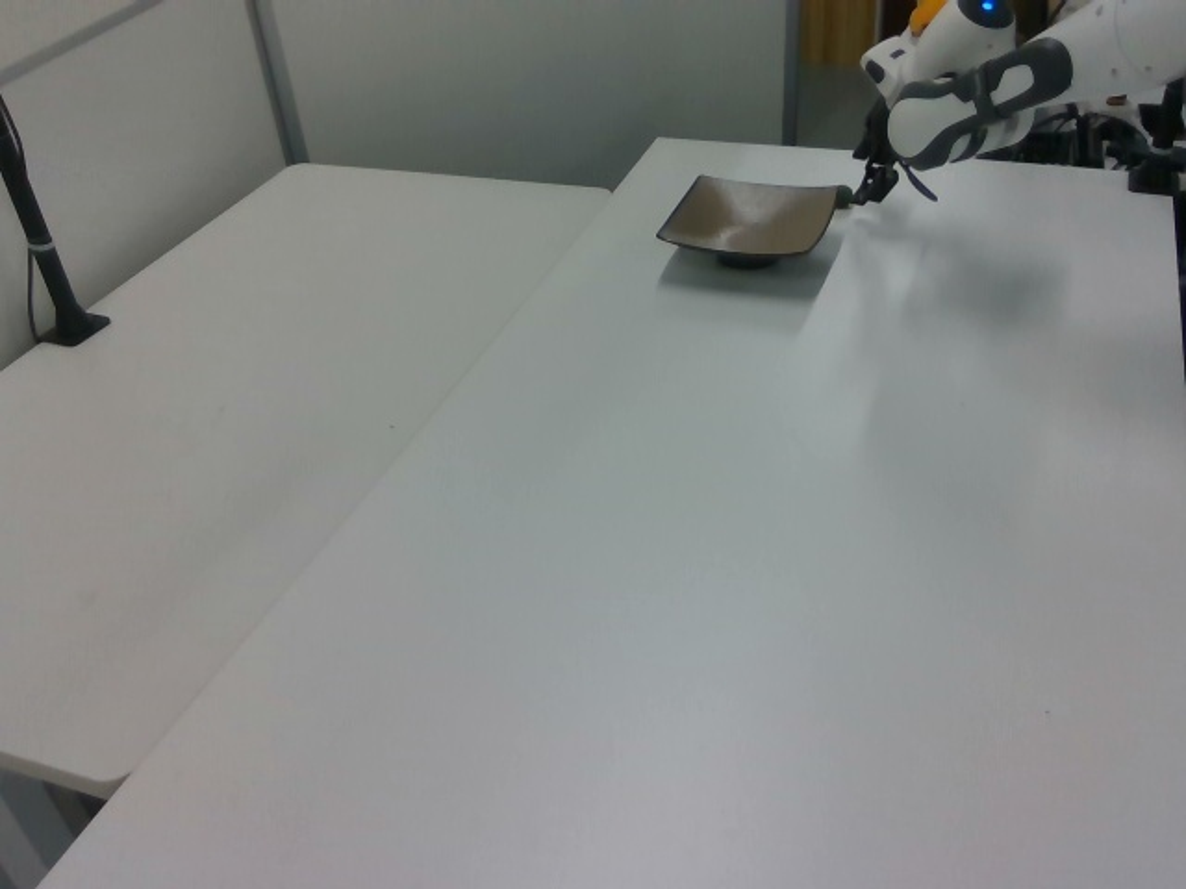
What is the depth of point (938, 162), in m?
1.314
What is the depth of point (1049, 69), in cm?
114.9
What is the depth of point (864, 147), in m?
1.627
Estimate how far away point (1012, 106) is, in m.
1.195
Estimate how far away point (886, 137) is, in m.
1.498
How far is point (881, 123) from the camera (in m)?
1.493
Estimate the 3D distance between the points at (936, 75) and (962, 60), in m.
0.039
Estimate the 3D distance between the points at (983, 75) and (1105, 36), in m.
0.134
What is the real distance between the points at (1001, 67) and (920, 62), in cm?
20.4
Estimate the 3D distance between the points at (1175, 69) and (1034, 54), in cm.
13.4
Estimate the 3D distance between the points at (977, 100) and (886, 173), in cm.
29.0
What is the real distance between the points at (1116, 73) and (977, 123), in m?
0.154
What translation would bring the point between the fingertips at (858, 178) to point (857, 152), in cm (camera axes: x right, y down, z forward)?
-0.1, -3.9, 0.6
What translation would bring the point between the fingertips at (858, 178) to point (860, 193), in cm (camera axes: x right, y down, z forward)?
-0.6, 3.0, -3.8
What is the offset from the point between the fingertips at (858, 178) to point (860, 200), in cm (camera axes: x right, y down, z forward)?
-0.5, 3.9, -3.4
